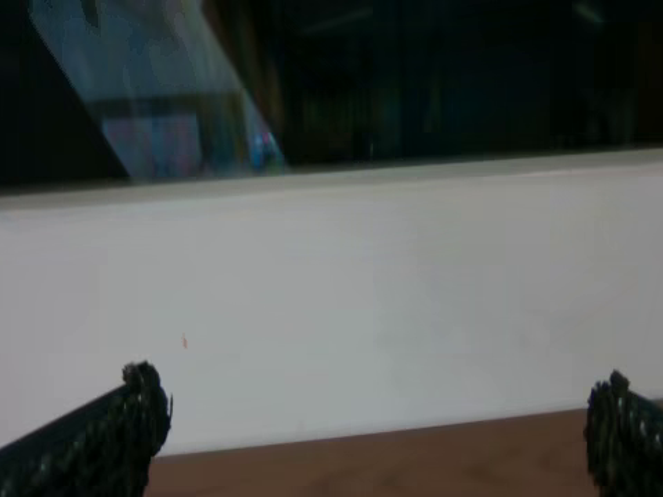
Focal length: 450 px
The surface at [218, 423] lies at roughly 64.7 cm from the camera.
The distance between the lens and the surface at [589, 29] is 57.9 cm.
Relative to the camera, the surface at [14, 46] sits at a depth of 59.4 cm.
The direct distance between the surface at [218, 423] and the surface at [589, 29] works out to 75.0 cm.
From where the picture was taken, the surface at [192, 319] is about 61.7 cm away.
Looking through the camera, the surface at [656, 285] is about 60.8 cm away.
